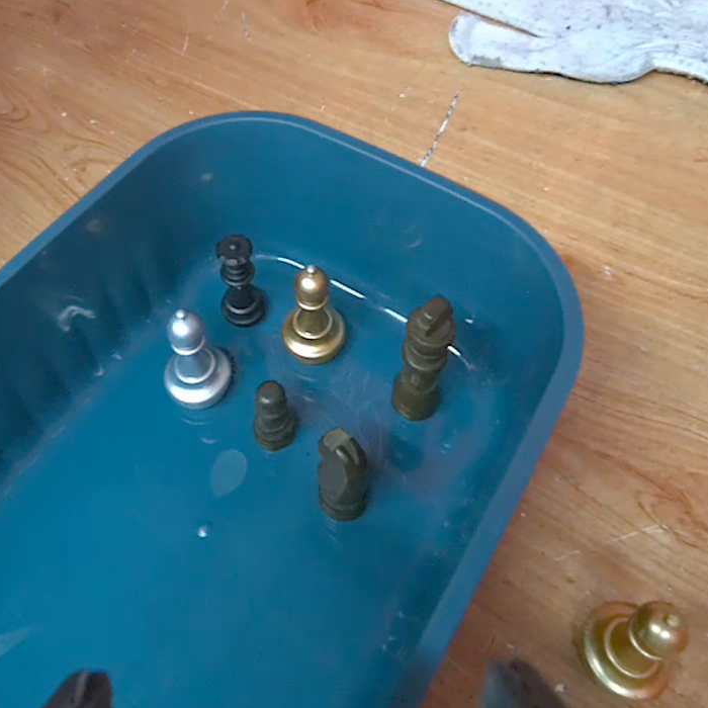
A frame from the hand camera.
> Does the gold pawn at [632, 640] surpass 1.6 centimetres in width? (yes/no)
Yes.
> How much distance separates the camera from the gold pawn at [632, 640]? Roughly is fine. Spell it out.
Eighteen centimetres.
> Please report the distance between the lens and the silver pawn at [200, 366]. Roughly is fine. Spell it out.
Twenty-five centimetres.
